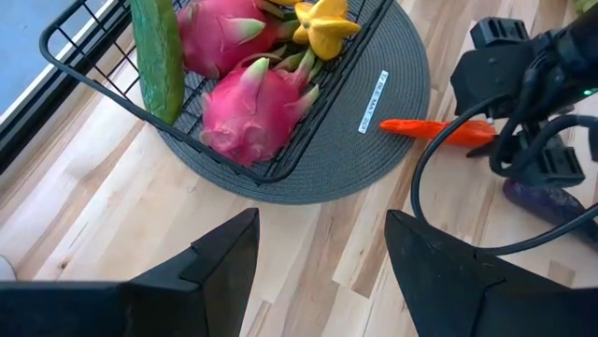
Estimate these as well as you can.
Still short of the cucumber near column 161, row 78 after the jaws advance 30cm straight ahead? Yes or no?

no

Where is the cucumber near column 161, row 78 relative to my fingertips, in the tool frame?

14.2cm left, 4.1cm up and 19.8cm forward

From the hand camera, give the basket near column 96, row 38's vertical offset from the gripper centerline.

8.2cm up

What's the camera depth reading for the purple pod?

approx. 33.6cm

